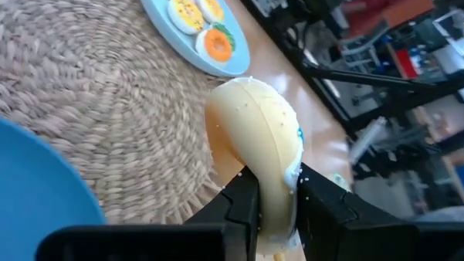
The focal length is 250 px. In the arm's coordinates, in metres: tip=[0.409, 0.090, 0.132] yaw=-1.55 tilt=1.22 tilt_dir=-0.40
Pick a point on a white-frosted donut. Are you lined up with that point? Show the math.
White-frosted donut: pixel (259, 137)
Where the gripper would land if lowered straight down: (130, 228)
Error right in the image: about -0.024 m (measured in the arm's xy plane; from this camera angle, the point appears right of the landing spot)
Error up in the image: about -0.004 m
Image right, in the arm's axes = (cos(yaw), sin(yaw)) = (cos(-1.55), sin(-1.55)) = (0.021, -1.000)
Image up, in the arm's axes = (-sin(yaw), cos(yaw)) = (1.000, 0.021)
Move = error right * image right + error up * image up = -0.024 * (0.021, -1.000) + (-0.004) * (1.000, 0.021) = (-0.005, 0.024) m
Target = tip + move = (0.409, 0.090) + (-0.005, 0.024) = (0.404, 0.114) m
Length of the move = sqrt((-0.005)^2 + 0.024^2) = 0.025 m
Lined up (within 0.02 m)? 0.025 >= 0.02, so no
